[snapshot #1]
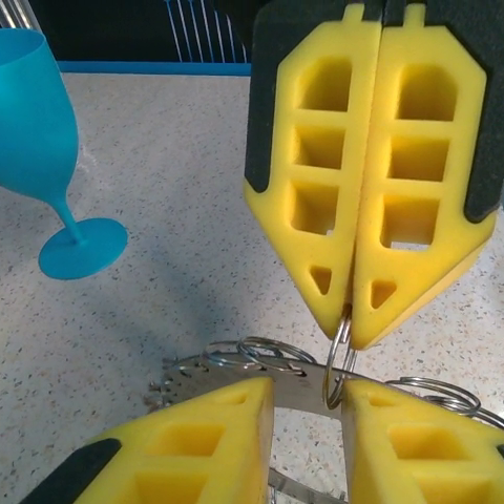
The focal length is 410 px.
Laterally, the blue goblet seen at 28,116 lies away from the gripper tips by 16.9 cm to the left.
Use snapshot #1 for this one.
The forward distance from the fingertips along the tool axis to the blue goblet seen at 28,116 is 18.4 cm.
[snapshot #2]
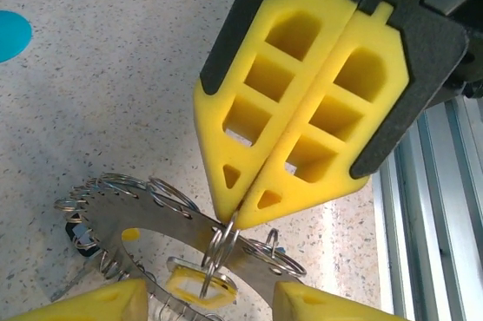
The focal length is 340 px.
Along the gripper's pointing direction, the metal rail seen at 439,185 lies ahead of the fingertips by 17.7 cm.
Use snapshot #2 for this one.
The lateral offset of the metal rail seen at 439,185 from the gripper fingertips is 18.8 cm to the right.
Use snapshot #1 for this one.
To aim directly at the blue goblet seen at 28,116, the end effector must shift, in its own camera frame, up.
